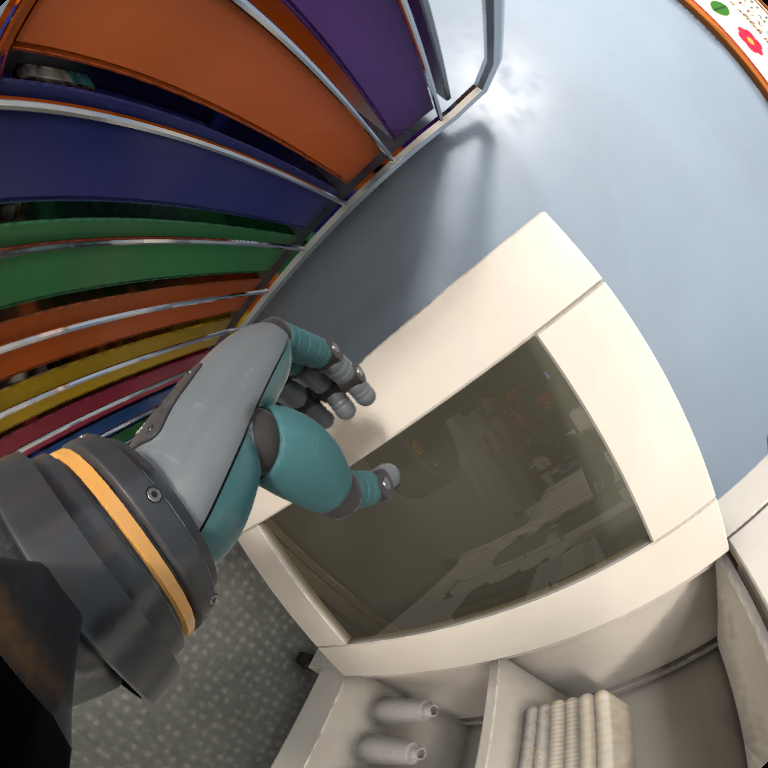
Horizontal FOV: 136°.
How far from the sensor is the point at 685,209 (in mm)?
253

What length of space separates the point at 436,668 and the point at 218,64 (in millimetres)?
603

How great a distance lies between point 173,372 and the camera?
41.3cm

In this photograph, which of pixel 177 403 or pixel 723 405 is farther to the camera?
pixel 723 405

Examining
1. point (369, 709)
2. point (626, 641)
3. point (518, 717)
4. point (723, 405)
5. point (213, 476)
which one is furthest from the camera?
point (369, 709)

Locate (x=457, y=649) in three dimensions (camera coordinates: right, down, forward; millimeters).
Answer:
(87, 315, 288)

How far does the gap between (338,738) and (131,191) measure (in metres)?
0.69

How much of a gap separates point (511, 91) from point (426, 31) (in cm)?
20.4

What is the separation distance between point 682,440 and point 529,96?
42.9 cm

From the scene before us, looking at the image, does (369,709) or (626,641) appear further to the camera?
(369,709)

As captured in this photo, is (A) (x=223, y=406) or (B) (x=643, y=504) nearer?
(A) (x=223, y=406)

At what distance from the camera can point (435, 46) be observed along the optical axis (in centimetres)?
16.7

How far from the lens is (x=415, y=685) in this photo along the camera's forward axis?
39.6 centimetres

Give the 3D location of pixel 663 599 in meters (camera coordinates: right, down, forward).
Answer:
(0.333, 0.257, 0.221)

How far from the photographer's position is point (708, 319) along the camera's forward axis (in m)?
0.29

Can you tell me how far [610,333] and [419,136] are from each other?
0.29m

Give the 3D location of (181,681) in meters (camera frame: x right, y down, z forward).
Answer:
(-0.350, 0.514, 0.310)

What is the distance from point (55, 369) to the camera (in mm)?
184

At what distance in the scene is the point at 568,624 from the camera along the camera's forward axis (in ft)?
0.76

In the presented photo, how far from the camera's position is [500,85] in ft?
0.90

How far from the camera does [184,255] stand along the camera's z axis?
23.7cm

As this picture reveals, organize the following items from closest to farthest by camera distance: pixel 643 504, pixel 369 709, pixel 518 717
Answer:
pixel 643 504 < pixel 518 717 < pixel 369 709

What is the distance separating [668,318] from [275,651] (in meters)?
0.90
